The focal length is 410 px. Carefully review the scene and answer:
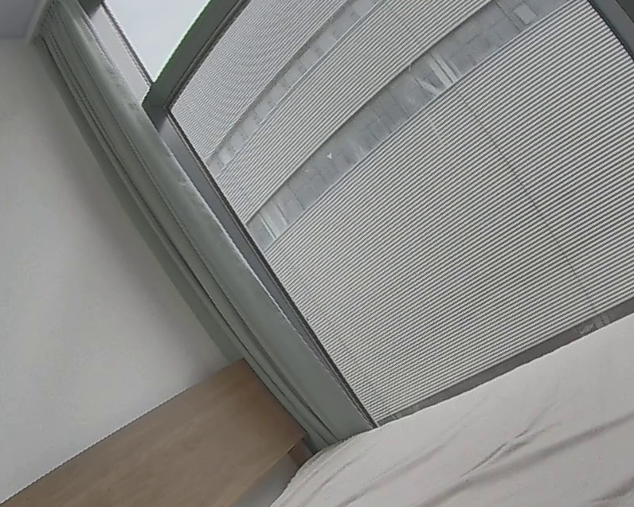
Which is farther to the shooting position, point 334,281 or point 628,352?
point 334,281

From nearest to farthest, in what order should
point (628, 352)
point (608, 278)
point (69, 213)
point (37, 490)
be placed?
1. point (628, 352)
2. point (37, 490)
3. point (608, 278)
4. point (69, 213)

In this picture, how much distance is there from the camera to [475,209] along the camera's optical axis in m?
1.20

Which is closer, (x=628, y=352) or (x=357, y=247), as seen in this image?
(x=628, y=352)

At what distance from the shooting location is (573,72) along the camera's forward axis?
40.09 inches

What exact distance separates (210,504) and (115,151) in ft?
4.61

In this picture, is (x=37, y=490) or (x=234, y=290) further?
(x=234, y=290)

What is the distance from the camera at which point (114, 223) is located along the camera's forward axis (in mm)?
1702

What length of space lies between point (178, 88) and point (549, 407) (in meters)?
1.84

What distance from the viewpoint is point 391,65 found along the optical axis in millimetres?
1300

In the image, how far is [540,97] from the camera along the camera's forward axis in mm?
1074

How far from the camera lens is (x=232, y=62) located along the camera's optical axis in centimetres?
162.7

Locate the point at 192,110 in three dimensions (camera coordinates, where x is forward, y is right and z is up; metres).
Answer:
(1.781, -0.528, 0.617)

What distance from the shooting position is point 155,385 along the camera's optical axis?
136.5 cm

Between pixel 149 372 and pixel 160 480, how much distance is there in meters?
0.41

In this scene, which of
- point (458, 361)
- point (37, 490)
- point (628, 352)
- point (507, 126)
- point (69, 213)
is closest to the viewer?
point (628, 352)

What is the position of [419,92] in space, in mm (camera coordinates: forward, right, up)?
(1263, 297, 505)

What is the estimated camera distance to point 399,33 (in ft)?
4.17

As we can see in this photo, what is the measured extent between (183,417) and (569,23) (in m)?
1.66

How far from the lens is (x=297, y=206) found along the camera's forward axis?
1552 mm

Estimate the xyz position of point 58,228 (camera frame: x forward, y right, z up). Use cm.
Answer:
(150.5, -97.9, 14.2)

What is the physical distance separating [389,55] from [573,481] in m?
1.28

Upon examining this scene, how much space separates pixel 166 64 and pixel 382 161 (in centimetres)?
104.9
